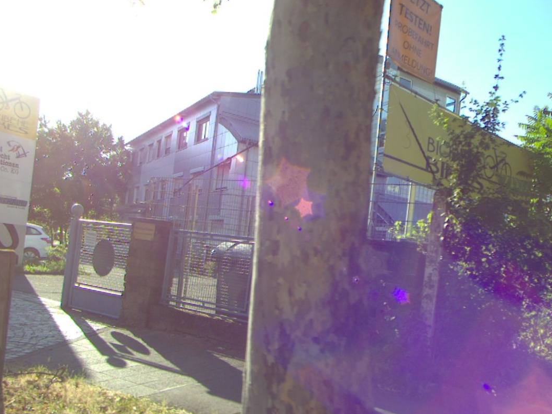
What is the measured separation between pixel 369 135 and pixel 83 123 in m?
52.0

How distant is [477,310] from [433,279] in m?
0.54

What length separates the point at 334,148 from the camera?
239 centimetres

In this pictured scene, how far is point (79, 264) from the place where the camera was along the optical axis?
927 cm

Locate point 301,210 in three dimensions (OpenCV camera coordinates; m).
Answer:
(0.12, 0.02, 2.40)

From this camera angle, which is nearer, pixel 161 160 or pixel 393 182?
pixel 393 182

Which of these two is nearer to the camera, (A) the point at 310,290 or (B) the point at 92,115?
(A) the point at 310,290

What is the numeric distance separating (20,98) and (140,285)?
10.8 meters

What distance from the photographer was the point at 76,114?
53474 mm

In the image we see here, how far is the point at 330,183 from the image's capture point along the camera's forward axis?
2394mm

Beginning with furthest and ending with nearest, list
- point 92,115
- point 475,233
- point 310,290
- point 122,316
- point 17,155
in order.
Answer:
point 92,115 > point 17,155 > point 122,316 > point 475,233 > point 310,290

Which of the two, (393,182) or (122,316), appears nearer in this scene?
(393,182)

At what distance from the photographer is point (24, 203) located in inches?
647

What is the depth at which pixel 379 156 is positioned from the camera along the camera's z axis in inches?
95.9

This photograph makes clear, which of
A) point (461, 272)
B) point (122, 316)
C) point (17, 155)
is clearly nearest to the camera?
point (461, 272)

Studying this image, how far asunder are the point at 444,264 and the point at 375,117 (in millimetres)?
3066

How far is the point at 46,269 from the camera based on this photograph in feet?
53.5

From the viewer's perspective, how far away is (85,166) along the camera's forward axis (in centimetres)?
5047

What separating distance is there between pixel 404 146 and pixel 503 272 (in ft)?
6.54

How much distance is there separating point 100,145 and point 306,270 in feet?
176

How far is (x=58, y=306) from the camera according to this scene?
9.38 metres

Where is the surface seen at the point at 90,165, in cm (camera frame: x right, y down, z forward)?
(-1713, -356, 5088)

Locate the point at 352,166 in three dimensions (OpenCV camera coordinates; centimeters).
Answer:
(36, -18, 243)
